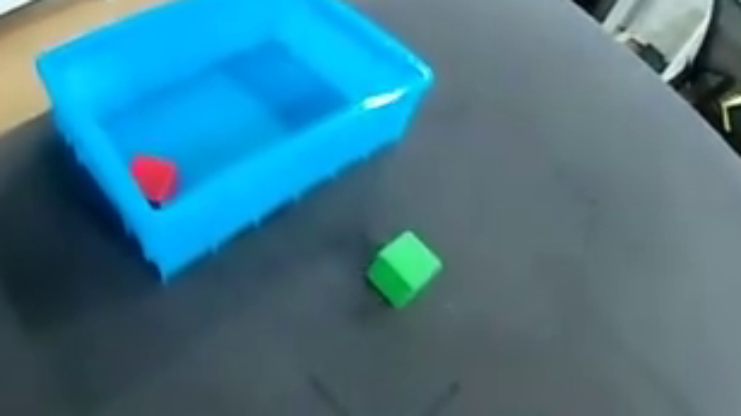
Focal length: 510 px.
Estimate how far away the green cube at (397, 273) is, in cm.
31.4
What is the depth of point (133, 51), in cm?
32.1
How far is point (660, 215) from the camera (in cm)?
43.4
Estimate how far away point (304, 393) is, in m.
0.28
